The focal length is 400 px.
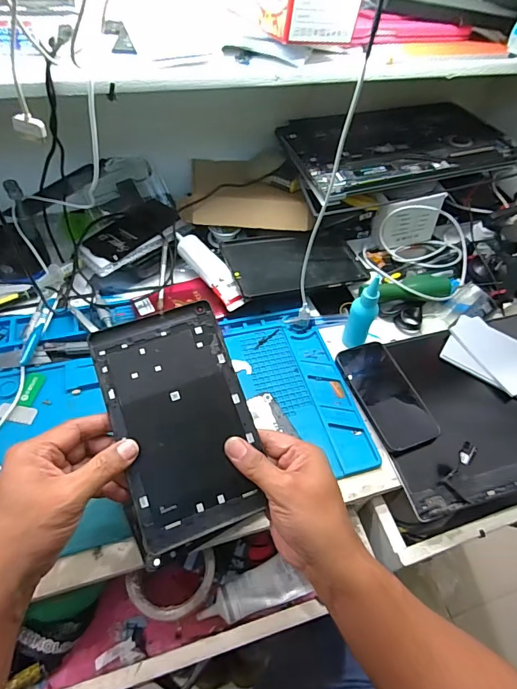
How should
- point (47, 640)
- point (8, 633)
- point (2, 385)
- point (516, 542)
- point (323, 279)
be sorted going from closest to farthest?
point (8, 633) → point (47, 640) → point (2, 385) → point (323, 279) → point (516, 542)

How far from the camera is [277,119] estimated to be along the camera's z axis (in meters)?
0.691

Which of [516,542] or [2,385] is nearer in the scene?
[2,385]

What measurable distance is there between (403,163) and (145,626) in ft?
2.338

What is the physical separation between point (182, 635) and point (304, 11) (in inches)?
27.21

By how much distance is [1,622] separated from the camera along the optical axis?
285mm

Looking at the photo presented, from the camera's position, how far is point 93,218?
638 millimetres

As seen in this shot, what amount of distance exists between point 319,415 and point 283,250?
0.916 ft

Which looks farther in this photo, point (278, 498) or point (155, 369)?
point (155, 369)

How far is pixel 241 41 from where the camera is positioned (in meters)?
0.476

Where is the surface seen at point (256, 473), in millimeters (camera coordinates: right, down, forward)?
(-2, 112, 349)

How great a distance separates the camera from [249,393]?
50.6 centimetres

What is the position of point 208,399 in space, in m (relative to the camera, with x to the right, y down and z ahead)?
(-0.048, 0.052, 0.385)

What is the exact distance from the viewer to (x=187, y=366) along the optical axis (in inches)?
15.39

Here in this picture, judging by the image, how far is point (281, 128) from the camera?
2.255ft

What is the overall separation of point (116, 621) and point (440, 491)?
1.276ft

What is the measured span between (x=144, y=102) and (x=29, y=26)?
29.9 cm

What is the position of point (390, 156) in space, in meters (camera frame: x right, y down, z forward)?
(0.211, -0.300, 0.641)

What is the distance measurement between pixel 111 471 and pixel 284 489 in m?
0.144

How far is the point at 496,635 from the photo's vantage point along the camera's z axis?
0.990 m

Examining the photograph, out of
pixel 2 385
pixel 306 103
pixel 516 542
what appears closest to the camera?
pixel 2 385

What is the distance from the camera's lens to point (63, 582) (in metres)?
0.380
